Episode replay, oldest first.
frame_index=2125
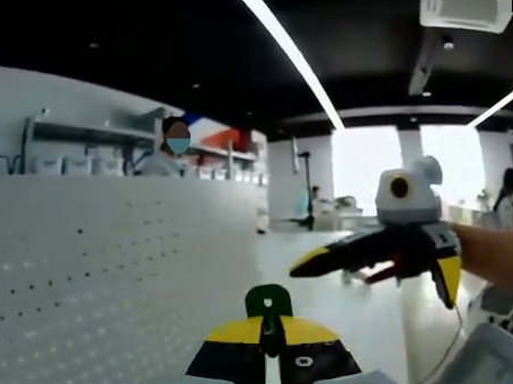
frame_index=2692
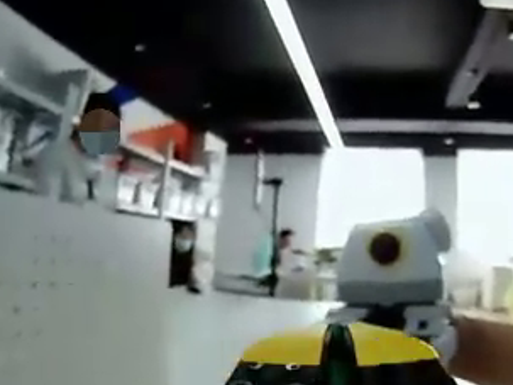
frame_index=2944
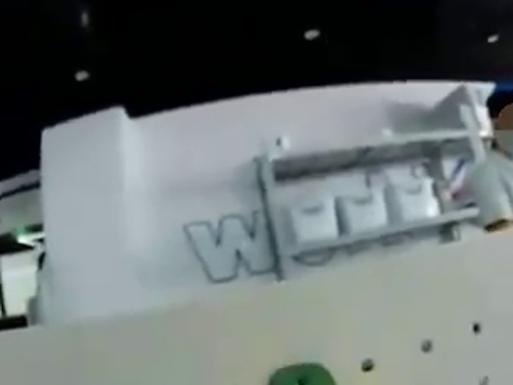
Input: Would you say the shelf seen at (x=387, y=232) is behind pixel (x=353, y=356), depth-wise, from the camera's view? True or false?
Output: true
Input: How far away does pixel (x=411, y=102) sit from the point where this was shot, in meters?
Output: 2.87m
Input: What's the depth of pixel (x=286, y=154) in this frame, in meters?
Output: 2.13m
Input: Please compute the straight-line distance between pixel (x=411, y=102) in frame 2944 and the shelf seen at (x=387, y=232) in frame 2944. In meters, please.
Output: 1.48m
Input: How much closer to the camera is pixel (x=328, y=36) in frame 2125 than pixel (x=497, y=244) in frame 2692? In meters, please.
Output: 1.94m
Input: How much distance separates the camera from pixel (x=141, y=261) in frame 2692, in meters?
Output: 0.50m
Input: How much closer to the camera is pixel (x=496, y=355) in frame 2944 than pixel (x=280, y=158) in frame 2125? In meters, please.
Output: 5.42m
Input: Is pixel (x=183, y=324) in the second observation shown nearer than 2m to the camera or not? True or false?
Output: true
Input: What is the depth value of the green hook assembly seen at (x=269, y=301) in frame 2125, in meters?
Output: 0.12m
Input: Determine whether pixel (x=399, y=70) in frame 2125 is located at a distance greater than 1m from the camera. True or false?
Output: true
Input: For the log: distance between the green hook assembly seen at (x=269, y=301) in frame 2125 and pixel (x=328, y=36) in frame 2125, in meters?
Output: 3.07m
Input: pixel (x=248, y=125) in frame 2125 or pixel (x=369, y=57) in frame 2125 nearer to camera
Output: pixel (x=369, y=57) in frame 2125
